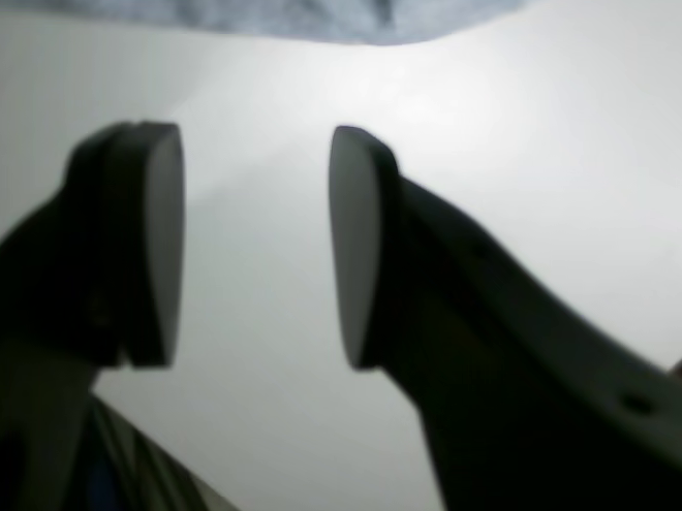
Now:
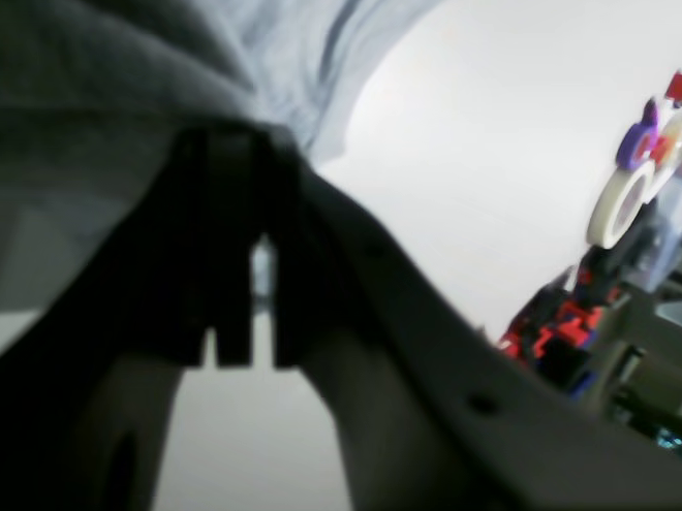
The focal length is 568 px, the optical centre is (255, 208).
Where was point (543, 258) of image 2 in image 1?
out of view
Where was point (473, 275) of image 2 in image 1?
[624, 304]
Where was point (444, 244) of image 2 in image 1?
[588, 261]
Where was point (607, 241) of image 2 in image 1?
out of view
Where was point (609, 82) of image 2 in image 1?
out of view
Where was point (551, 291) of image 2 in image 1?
out of view
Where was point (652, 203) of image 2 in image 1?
out of view
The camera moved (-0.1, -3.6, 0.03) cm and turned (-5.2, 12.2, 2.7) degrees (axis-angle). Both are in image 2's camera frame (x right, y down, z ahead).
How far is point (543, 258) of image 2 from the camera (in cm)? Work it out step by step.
In image 1: out of view, so can't triangulate
Depth by eye ≈ 58.3 cm
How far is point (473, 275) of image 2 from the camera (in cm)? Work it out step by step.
In image 1: (624, 304)
Lens distortion: small
With the camera's turn undone = (624, 304) rotated by (5.2, -12.2, -2.7) degrees = (471, 232)
Parallax in y = 232 − 275 = -43 px
Pixels from centre = 232 − 208 = 24 px
Depth = (focal length × move down − pixels from centre × move ahead) / parallax = (568 × (-3.6) − 24 × 0.03) / (-43) = (-2044.8 − 0.72) / (-43) = -2045.52 / (-43) = 47.6 cm
